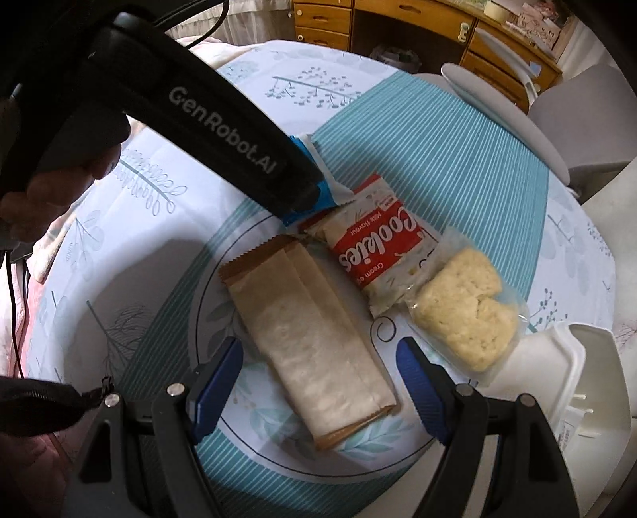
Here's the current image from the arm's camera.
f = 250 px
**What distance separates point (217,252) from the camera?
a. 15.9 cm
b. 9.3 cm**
a. 15.9 cm

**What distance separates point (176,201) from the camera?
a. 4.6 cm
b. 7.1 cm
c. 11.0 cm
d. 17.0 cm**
d. 17.0 cm

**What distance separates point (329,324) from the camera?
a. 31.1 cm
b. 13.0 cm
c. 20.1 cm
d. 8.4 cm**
b. 13.0 cm

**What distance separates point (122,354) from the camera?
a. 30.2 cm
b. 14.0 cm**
b. 14.0 cm

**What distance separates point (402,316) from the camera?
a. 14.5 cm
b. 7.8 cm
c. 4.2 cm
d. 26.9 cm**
a. 14.5 cm

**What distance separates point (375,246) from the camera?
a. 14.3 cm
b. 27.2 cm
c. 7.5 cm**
a. 14.3 cm

